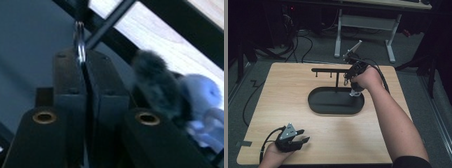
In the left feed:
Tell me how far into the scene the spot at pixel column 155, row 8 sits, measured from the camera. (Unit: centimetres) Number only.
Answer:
12.4
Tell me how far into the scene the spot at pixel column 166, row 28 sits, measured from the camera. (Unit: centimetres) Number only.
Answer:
31.3
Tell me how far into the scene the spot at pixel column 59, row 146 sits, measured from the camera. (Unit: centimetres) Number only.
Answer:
6.3
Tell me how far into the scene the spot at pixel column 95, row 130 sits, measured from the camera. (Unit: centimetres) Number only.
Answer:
8.3
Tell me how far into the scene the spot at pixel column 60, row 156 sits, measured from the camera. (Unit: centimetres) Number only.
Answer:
6.1
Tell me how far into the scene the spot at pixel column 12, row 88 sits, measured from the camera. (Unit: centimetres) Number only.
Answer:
28.3
